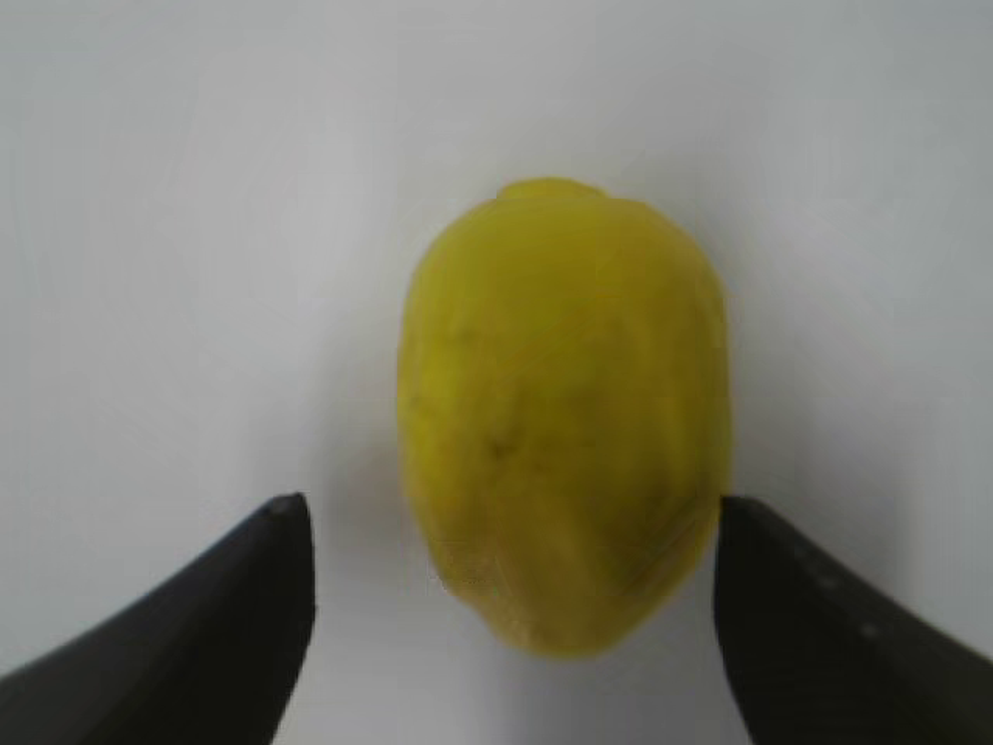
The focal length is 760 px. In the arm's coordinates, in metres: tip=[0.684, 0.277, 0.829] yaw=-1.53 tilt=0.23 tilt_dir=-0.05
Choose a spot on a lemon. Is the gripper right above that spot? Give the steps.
Lemon: at (562, 418)
Going straight down, the gripper lands at: (515, 557)
Error right in the image ≈ 0.006 m
Error up in the image ≈ 0.026 m
Image right, in the arm's axes = (cos(yaw), sin(yaw)) = (cos(-1.53), sin(-1.53)) = (0.041, -0.999)
Image up, in the arm's axes = (-sin(yaw), cos(yaw)) = (0.999, 0.041)
Move = error right × image right + error up × image up = 0.006 × (0.041, -0.999) + 0.026 × (0.999, 0.041) = (0.026, -0.005) m
New position = tip + move = (0.684, 0.277) + (0.026, -0.005) = (0.710, 0.272) m
Length of the move = √(0.026² + (-0.005)²) = 0.026 m
Lined up (within 0.02 m)? 0.026 ≥ 0.02, so no
